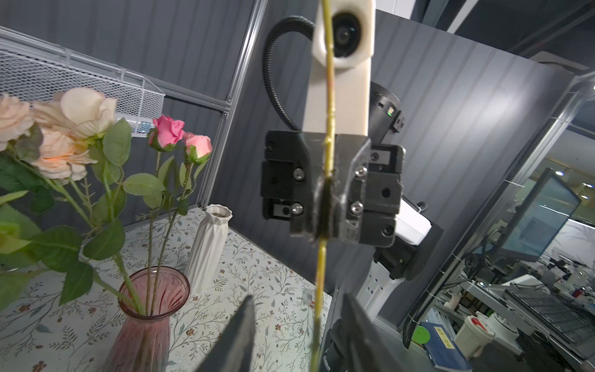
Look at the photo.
Q: Can u tell how long the white ribbed vase at pixel (x=213, y=228) is
Use cm. A rough figure will do.
A: 25
Q: distance camera the long-stemmed cream rose at pixel (x=79, y=114)
Use cm. A rough figure will do.
A: 24
Q: Report the depth value at the tall coral rose at pixel (x=63, y=159). Use cm. A rough figure will do.
A: 25
Q: How wide does the hand have to open to take the white ribbed vase at pixel (x=213, y=228), in cm? A rough figure will do.
A: 8
